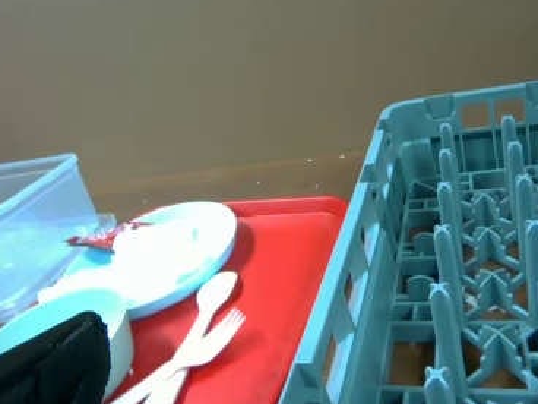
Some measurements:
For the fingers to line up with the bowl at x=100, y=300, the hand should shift 7.8 in left.
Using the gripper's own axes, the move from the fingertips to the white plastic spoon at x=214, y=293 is 4.3 in left, 8.2 in down and 10.3 in forward.
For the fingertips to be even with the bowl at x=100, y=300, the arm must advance 9.4 in.
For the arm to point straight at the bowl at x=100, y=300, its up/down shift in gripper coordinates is 7.8 in down.
